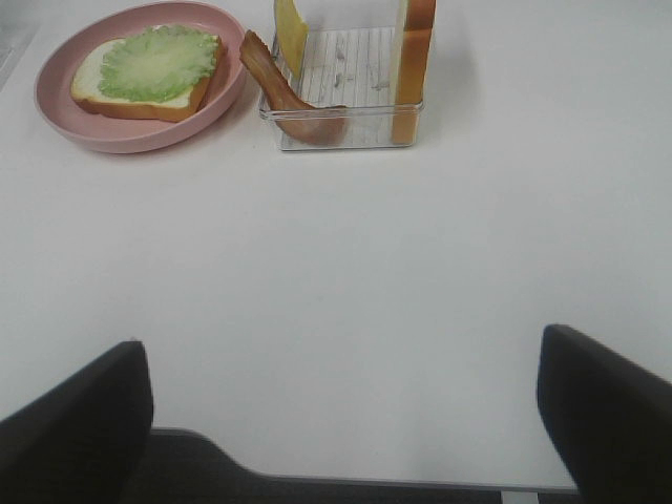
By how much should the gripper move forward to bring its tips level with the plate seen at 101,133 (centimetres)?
39.0
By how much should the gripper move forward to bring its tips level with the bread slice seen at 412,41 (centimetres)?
28.5
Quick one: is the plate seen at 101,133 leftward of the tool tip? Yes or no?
Yes
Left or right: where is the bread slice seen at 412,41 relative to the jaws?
right
